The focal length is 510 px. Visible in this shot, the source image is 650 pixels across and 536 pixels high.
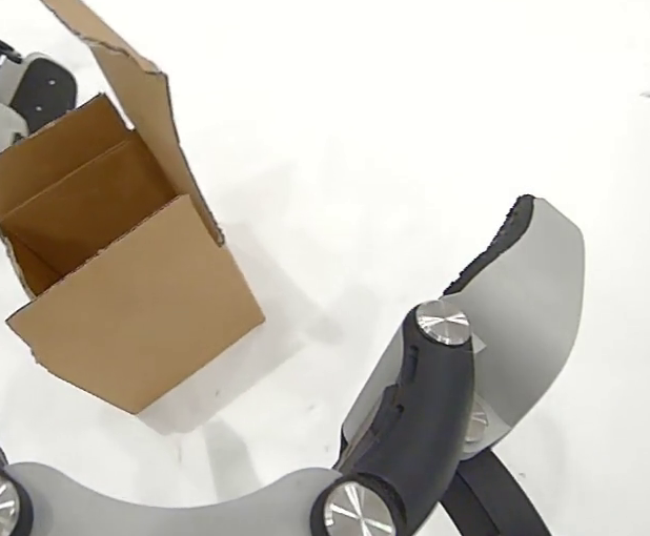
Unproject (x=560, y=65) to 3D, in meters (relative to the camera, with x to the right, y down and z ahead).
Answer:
(0.125, -0.107, 0.293)

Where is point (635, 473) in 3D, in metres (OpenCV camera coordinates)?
(0.104, 0.070, 0.213)

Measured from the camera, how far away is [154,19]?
1.201ft

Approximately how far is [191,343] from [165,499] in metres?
0.064

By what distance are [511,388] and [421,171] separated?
0.197 m

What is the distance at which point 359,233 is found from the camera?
265 mm

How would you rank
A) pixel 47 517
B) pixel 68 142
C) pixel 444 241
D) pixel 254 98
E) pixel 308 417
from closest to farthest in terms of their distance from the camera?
pixel 47 517, pixel 68 142, pixel 308 417, pixel 444 241, pixel 254 98

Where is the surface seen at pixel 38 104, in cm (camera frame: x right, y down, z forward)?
(-17.9, -9.7, 27.7)

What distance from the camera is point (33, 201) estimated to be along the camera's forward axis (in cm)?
19.8

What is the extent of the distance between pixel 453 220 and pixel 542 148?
60 mm

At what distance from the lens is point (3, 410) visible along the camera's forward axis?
0.245 meters

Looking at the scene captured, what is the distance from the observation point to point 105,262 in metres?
0.164

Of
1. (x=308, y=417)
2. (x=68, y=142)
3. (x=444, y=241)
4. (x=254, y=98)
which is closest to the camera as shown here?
(x=68, y=142)

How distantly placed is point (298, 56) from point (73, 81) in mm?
148

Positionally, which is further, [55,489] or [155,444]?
[155,444]

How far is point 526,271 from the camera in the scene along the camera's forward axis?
93 mm

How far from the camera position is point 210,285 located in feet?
0.677

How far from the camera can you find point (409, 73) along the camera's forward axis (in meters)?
0.305

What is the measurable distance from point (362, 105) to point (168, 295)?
0.169 meters

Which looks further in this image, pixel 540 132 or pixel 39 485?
pixel 540 132

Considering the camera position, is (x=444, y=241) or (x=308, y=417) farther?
(x=444, y=241)

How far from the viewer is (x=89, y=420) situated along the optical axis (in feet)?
0.785

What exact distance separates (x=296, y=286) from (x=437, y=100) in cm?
13.3
